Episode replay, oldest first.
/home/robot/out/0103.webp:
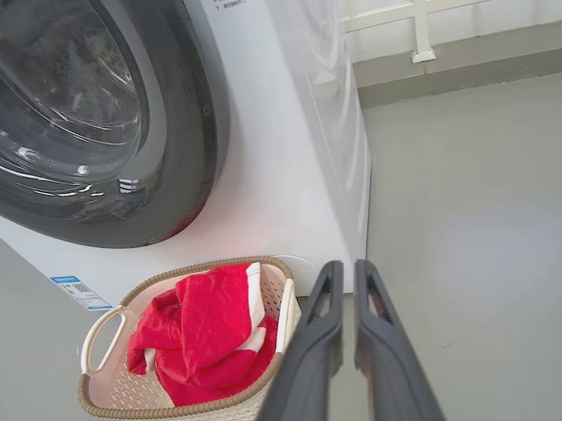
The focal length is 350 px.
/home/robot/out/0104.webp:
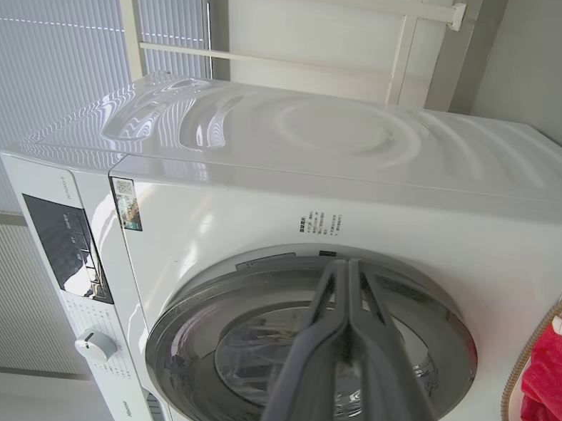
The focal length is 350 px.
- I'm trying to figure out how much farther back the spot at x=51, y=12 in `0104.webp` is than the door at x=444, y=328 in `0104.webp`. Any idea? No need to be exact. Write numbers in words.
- Eighty-five centimetres
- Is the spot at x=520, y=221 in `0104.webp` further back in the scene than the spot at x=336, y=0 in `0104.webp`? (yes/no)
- No
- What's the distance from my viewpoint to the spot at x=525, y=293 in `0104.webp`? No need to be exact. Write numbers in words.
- Forty-three centimetres
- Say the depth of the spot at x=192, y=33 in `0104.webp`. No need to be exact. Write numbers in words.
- One hundred twenty-seven centimetres
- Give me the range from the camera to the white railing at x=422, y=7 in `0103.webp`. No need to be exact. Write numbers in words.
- One hundred thirteen centimetres
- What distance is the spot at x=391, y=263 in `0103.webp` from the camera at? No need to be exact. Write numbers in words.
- Sixty-five centimetres
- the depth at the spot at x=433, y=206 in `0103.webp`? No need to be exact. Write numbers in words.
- Seventy-three centimetres
